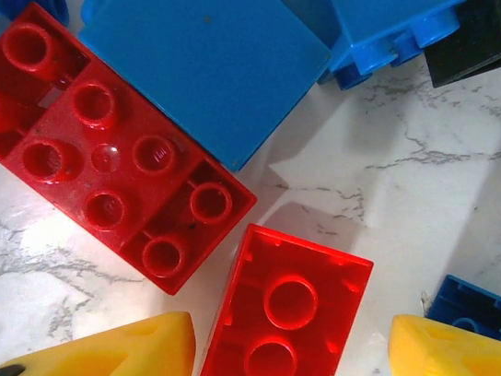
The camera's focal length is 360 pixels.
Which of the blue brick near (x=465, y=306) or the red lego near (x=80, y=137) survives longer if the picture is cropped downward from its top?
the blue brick
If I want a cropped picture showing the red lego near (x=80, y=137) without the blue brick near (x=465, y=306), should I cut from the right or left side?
right
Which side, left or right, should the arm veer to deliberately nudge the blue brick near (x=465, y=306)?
right
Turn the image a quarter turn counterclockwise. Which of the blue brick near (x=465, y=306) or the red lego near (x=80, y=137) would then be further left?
the red lego
